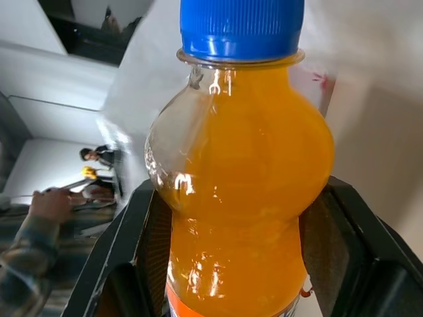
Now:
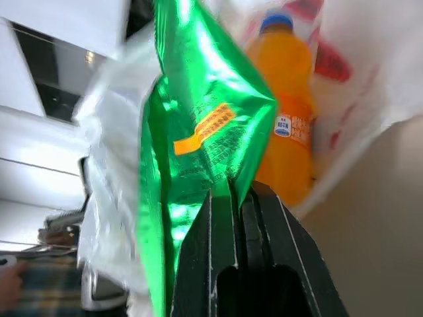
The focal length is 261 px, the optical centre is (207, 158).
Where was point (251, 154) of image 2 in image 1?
out of view
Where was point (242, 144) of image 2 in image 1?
out of view
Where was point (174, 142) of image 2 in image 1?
out of view
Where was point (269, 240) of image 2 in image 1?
on the gripper
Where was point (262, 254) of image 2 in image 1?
on the gripper
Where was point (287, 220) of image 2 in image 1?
on the gripper
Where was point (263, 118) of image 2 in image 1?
out of view
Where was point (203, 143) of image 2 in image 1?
out of view
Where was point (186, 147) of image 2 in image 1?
out of view
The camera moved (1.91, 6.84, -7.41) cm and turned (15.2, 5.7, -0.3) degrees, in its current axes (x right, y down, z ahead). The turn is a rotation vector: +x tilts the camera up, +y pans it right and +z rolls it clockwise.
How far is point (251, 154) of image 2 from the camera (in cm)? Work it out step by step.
Match in image 1: out of view, so can't triangulate
Depth ≈ 8.8 cm
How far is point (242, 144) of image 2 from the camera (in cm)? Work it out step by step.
Match in image 1: out of view, so can't triangulate
Depth ≈ 9.3 cm
